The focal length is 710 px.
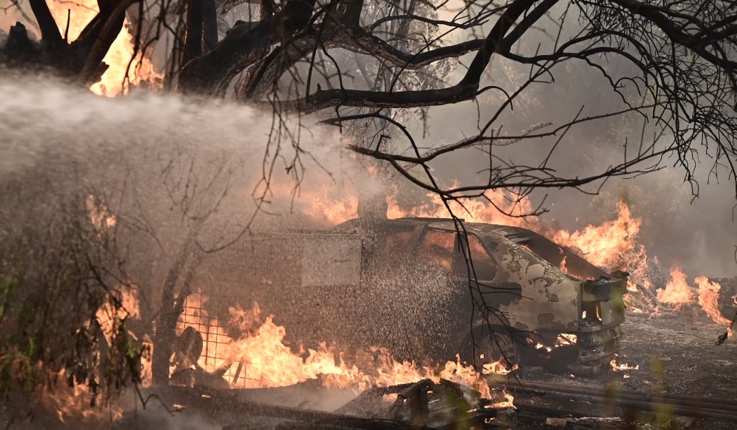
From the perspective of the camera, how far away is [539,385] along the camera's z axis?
808 centimetres

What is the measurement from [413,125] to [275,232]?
29353 millimetres

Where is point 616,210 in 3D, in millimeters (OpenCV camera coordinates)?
(7996, -135, 23021)

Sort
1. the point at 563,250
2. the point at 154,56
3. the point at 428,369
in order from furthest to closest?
1. the point at 154,56
2. the point at 563,250
3. the point at 428,369

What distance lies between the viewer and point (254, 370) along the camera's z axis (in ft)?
23.6

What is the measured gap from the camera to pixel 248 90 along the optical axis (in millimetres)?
5270

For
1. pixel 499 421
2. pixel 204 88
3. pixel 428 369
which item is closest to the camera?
pixel 204 88

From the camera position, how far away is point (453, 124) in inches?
1405

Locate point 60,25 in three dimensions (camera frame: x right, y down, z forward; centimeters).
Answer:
(-470, -289, 1075)

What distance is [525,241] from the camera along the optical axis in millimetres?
8889

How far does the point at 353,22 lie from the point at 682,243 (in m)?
20.3

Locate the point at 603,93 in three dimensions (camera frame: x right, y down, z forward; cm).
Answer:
(860, -447, 2608)

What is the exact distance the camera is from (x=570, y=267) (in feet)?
32.0

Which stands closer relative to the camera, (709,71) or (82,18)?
(82,18)

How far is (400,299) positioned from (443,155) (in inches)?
822

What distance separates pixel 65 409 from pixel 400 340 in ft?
12.8

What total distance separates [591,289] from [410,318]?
2.10 meters

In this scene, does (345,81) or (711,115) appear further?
(345,81)

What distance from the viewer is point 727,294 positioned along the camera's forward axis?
51.0 feet

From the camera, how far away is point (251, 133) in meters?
5.88

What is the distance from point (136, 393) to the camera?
5807 mm

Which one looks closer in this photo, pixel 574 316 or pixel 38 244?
pixel 38 244

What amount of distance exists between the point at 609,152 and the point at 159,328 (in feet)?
73.6
